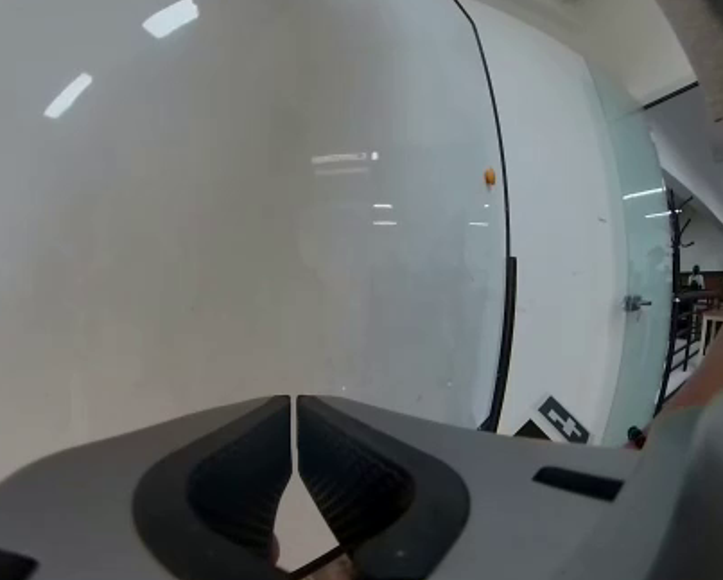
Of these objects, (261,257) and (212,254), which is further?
(261,257)

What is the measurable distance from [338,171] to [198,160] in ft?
0.321

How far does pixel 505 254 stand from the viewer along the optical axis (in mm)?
505

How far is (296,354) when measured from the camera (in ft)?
0.548

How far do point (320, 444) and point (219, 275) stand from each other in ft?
0.304

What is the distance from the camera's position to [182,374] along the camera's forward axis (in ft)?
0.376

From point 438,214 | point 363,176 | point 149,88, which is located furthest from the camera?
point 438,214

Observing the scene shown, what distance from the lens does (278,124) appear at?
141 millimetres

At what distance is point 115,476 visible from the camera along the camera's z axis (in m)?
0.040

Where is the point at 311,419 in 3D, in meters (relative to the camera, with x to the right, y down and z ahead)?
(-0.016, 0.046, 0.091)

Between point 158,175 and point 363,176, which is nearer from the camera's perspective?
point 158,175

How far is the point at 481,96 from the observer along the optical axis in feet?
1.426

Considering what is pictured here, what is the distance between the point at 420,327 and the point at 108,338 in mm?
255

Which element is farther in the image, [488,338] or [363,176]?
[488,338]

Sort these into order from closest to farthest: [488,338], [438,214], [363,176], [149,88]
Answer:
[149,88]
[363,176]
[438,214]
[488,338]

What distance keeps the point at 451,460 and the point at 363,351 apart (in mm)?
150

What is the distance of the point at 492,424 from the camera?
53.1cm

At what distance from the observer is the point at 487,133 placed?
1.436ft

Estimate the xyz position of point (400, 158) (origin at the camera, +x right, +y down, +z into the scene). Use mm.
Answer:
(40, -120, 235)

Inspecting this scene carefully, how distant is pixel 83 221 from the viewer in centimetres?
7.4

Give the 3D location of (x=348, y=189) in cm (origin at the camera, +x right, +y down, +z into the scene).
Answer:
(-0.8, -7.3, 18.9)

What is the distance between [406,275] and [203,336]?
0.179m

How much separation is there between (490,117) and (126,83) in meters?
0.588
